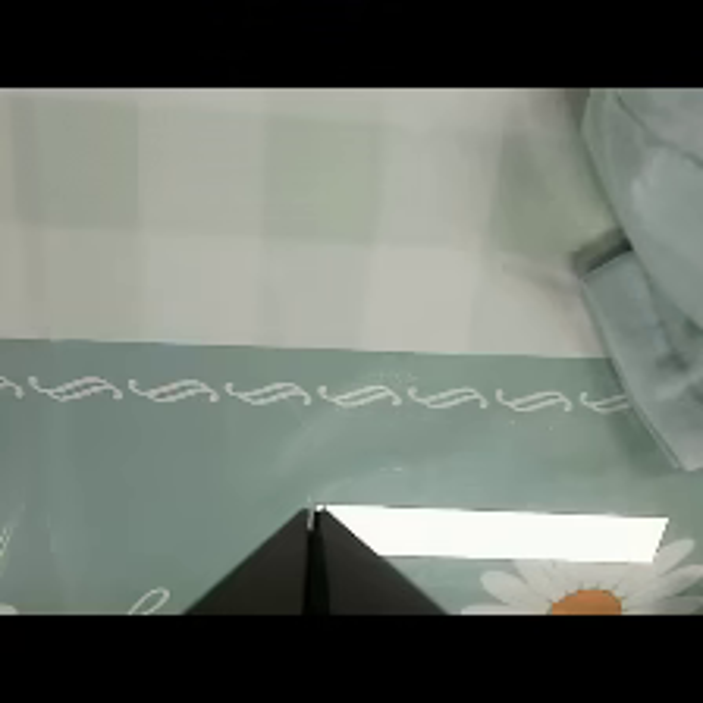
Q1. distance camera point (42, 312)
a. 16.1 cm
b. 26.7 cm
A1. b.

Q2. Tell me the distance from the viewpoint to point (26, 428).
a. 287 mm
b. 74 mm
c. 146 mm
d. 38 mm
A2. a.

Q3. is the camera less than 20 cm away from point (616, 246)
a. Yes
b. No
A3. b.

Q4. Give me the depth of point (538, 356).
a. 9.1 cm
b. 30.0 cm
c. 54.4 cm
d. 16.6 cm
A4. b.

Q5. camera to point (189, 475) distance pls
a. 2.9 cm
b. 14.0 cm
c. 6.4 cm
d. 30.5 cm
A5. d.

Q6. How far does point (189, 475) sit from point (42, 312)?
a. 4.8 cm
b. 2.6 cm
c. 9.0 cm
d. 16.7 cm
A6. c.

